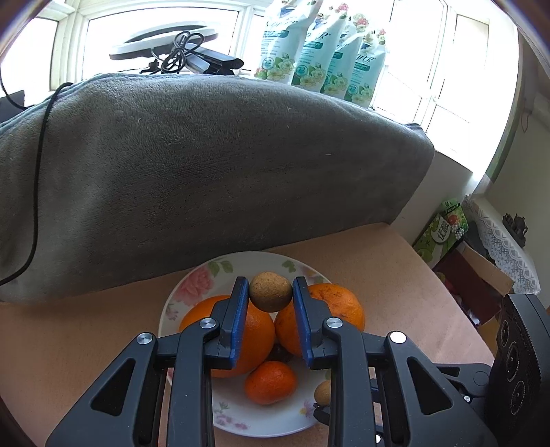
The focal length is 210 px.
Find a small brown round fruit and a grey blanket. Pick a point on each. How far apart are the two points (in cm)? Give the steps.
Small brown round fruit: at (270, 291), depth ≈ 11.2 cm
Grey blanket: at (163, 174), depth ≈ 11.8 cm
Gap in the image plane ≈ 9.6 cm
Depth gap = 11.8 - 11.2 = 0.6 cm
Distance = √(gap in the image plane² + depth gap²) = √(9.6² + 0.6²) = 9.6 cm
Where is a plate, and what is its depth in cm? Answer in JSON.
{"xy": [201, 283], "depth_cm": 18.8}
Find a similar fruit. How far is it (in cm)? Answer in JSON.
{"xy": [272, 382], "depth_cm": 12.1}
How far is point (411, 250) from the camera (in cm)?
32.9
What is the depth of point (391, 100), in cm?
111.8
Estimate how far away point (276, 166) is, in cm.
16.6
